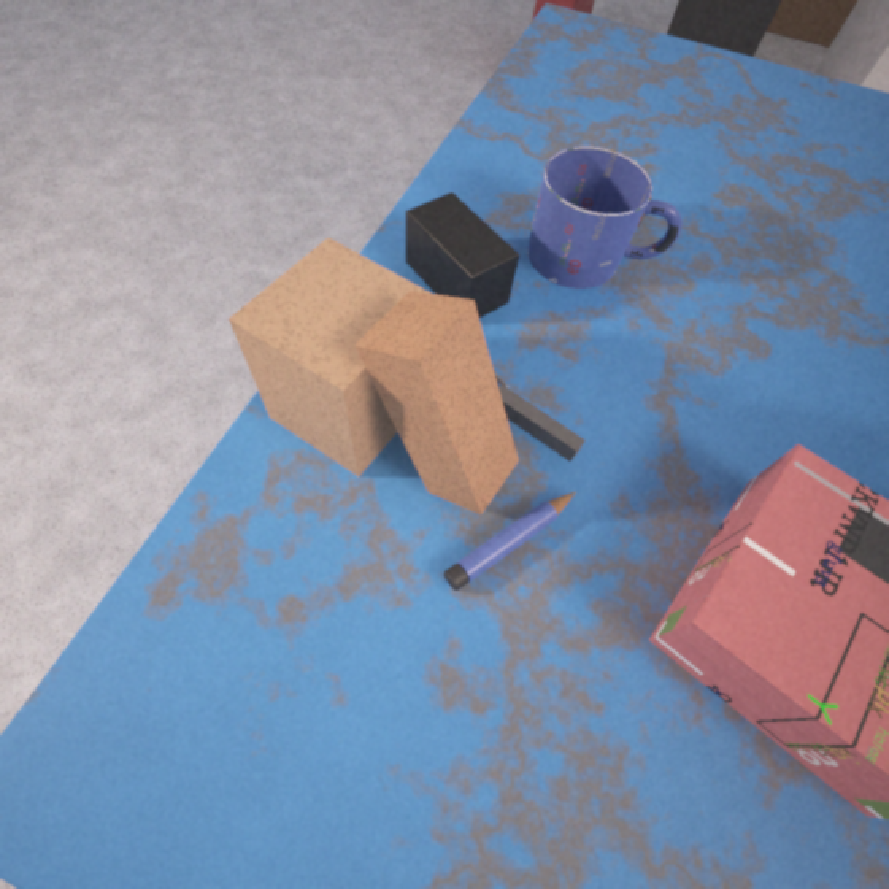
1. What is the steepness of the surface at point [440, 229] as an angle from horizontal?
roughly 1 deg
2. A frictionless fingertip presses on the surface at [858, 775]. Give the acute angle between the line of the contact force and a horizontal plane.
roughly 0 deg
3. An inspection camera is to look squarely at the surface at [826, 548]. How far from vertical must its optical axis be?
roughly 0 deg
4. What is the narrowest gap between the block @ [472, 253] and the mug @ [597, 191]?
roughly 4 cm
